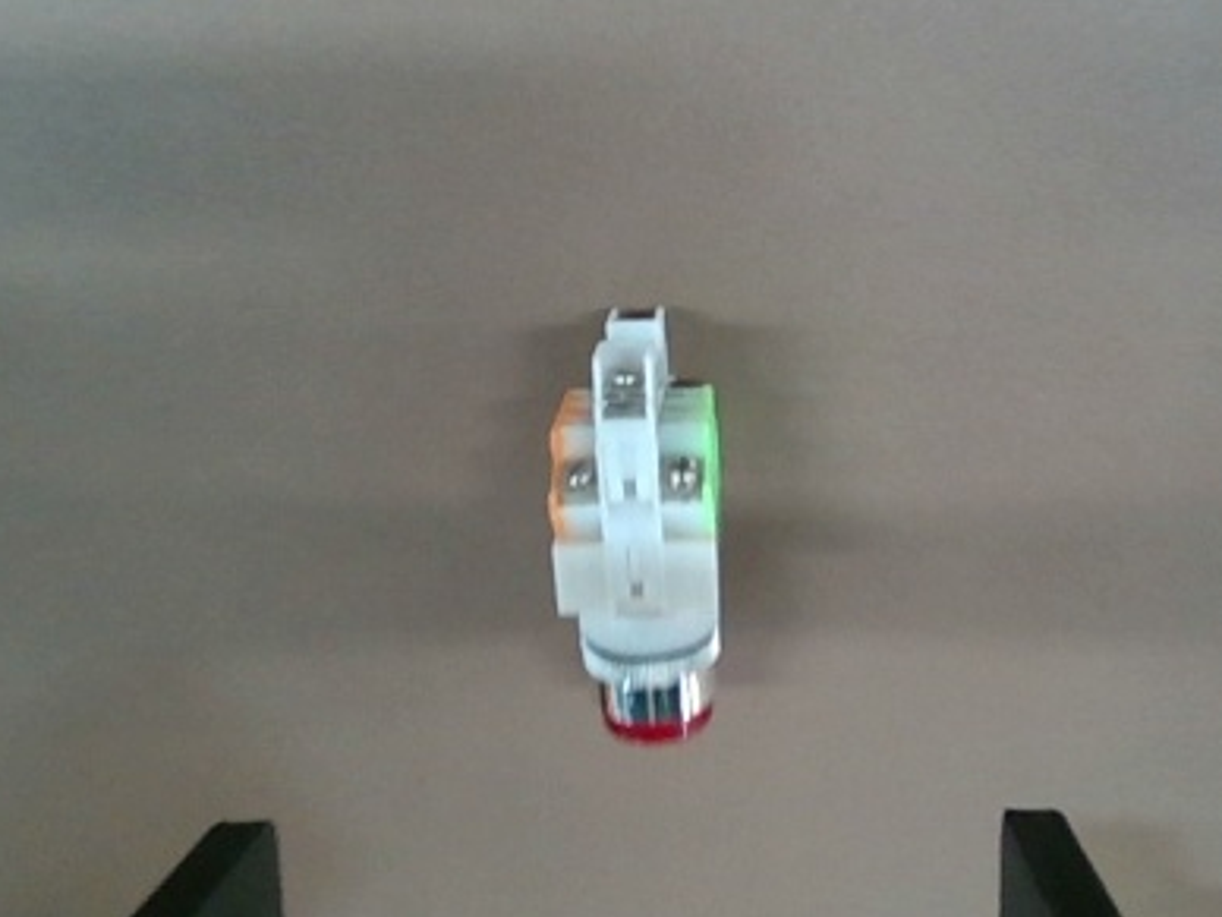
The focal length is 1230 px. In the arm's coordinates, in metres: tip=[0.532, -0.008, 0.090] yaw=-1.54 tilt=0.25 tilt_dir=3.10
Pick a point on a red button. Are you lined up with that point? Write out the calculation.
Red button: pixel (644, 521)
Spot straight below the gripper: (675, 597)
Offset right in the picture ≈ -0.006 m
Offset up in the picture ≈ 0.016 m
Picture right, in the arm's axes = (cos(yaw), sin(yaw)) = (cos(-1.54), sin(-1.54)) = (0.031, -1.000)
Picture up, in the arm's axes = (-sin(yaw), cos(yaw)) = (1.000, 0.031)
Move = offset right × picture right + offset up × picture up = -0.006 × (0.031, -1.000) + 0.016 × (1.000, 0.031) = (0.016, 0.006) m
New position = tip + move = (0.532, -0.008) + (0.016, 0.006) = (0.548, -0.002) m
Distance to move = √(0.016² + 0.006²) = 0.017 m
Lined up (within 0.02 m)? 0.017 < 0.02, so yes
